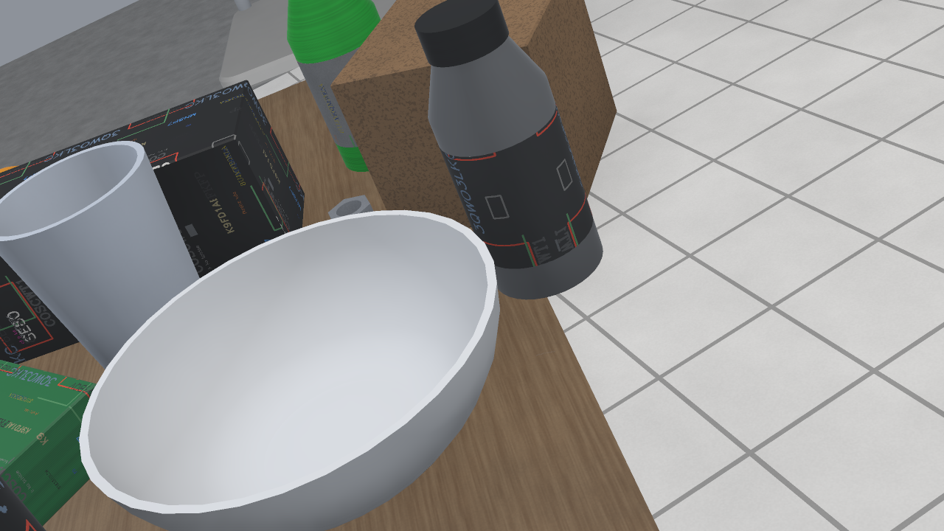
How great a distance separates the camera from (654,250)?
396 millimetres

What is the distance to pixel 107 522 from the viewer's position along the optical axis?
1.224 ft

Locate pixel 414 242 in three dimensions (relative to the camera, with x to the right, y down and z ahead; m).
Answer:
(-0.021, -0.009, 0.383)

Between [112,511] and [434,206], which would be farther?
[434,206]

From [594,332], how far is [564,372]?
0.022 meters

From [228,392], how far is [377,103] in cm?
13.1

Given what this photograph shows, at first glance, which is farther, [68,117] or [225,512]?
[68,117]

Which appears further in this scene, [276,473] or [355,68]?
[355,68]

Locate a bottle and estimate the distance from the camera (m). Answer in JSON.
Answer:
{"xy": [507, 151], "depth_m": 0.360}

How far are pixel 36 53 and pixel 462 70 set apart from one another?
15.046 ft

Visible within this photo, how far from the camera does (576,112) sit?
43.9 centimetres

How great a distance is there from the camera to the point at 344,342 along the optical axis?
397 mm

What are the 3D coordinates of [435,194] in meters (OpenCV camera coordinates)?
(-0.016, -0.031, 0.448)

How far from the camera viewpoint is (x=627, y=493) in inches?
11.90

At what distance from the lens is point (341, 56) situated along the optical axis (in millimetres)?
500

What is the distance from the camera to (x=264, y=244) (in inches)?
15.69

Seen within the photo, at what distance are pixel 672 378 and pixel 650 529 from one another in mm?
61

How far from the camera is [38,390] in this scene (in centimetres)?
40.6
